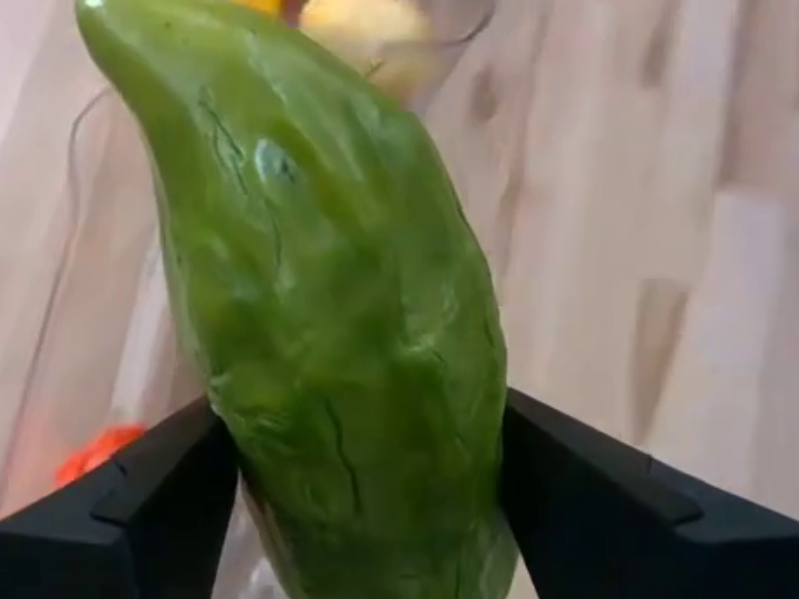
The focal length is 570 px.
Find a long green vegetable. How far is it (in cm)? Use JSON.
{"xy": [333, 331], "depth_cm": 7.6}
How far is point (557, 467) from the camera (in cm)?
8.0
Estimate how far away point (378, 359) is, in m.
0.077
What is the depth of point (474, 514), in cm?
9.0
